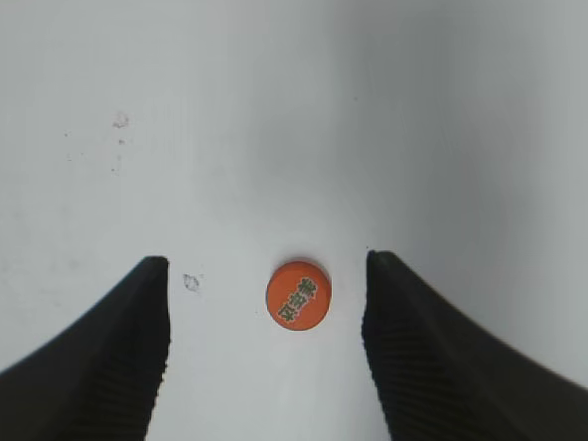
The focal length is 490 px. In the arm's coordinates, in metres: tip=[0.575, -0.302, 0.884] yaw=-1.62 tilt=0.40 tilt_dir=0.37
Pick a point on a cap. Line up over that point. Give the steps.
Cap: at (297, 294)
Where the gripper would land: (301, 231)
Error right in the image ≈ -0.001 m
Error up in the image ≈ -0.026 m
Image right, in the arm's axes = (cos(yaw), sin(yaw)) = (cos(-1.62), sin(-1.62)) = (-0.049, -0.999)
Image up, in the arm's axes = (-sin(yaw), cos(yaw)) = (0.999, -0.049)
Move = error right × image right + error up × image up = -0.001 × (-0.049, -0.999) + (-0.026) × (0.999, -0.049) = (-0.026, 0.002) m
Goal = tip + move = (0.575, -0.302) + (-0.026, 0.002) = (0.549, -0.300) m
Length of the move = √((-0.026)² + 0.002²) = 0.026 m
Lined up to begin with (within 0.02 m)? 0.026 ≥ 0.02, so no
